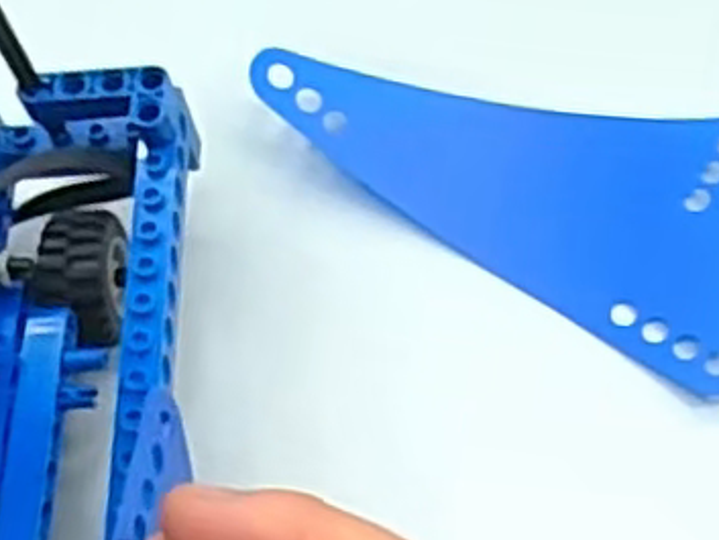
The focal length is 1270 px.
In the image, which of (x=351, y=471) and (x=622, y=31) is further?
(x=622, y=31)

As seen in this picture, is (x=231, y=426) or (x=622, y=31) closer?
(x=231, y=426)

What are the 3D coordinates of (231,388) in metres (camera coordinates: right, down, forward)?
(-0.027, 0.026, 0.279)

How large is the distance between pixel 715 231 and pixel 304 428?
102 millimetres

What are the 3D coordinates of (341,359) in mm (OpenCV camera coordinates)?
(-4, 20, 282)

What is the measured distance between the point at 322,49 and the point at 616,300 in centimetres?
9.0

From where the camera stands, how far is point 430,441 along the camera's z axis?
0.274 m

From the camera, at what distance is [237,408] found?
10.89 inches

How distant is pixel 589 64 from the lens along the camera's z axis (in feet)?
0.998

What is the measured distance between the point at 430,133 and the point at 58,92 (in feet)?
0.276

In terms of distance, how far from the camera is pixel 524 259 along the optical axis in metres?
0.290

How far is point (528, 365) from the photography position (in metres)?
0.279

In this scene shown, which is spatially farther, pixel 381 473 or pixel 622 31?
pixel 622 31

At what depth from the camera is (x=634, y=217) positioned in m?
0.288

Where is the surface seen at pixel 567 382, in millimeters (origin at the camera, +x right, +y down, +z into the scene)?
(45, 25, 276)

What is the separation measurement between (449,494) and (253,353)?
0.053 meters

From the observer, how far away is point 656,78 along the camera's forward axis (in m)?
0.300

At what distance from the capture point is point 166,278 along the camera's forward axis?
0.251 meters

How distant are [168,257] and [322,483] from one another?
5.9 cm

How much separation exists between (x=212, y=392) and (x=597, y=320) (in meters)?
0.086

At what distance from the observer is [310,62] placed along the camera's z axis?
298 millimetres
